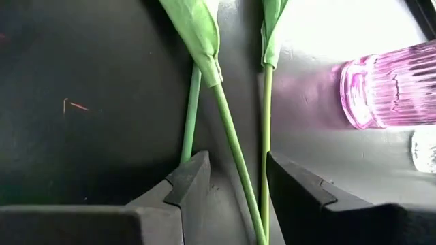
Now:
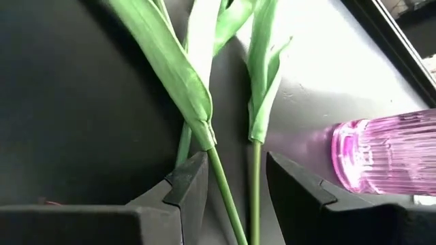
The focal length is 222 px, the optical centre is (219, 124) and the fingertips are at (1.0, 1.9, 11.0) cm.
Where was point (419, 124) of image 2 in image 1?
[431, 56]
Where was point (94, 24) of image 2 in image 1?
out of view
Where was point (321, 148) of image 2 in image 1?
[330, 87]
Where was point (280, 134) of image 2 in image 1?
[291, 77]
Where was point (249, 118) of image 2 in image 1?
[262, 42]
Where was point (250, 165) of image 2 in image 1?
[261, 92]
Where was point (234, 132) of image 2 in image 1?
[245, 60]
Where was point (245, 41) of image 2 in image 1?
out of view
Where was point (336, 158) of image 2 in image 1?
[344, 96]
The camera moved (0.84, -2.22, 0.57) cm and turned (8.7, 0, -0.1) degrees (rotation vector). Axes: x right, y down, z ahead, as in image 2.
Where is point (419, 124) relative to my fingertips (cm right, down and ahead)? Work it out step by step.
Same point in image 1: (431, 56)
Lens distortion: small
With the camera's turn undone = (431, 56) rotated by (-8.7, 0, 0.1) degrees = (424, 92)
Shift in y = 92 - 124 = -32 px
Pixels from centre = 92 - 124 = -32 px
Depth = (focal length * move down - pixels from centre * move ahead) / shift = (222 * (-2.22) - (-32) * 0.57) / (-32) = (-492.84 - (-18.24)) / (-32) = -474.6 / (-32) = 14.8 cm
Right of the camera: about 13.6 cm
Down from the camera: about 0.0 cm
Offset = (right, down, depth) - fingertips = (13.6, 0.0, 14.8) - (1.0, 1.9, 11.0) = (12.6, -1.9, 3.8) cm
Between the fingers? no
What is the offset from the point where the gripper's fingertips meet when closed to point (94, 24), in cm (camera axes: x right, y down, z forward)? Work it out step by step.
Same point in image 1: out of view, so can't triangulate
Depth by eye: about 10.7 cm
Right of the camera = (x - centre x) * depth / focal length = (94 - 219) * 10.7 / 222 = -6.0 cm
Down from the camera = (y - centre y) * depth / focal length = (24 - 124) * 10.7 / 222 = -4.8 cm
Offset = (right, down, depth) - fingertips = (-6.0, -4.8, 10.7) - (1.0, 1.9, 11.0) = (-7.0, -6.7, -0.3) cm
Between the fingers? no
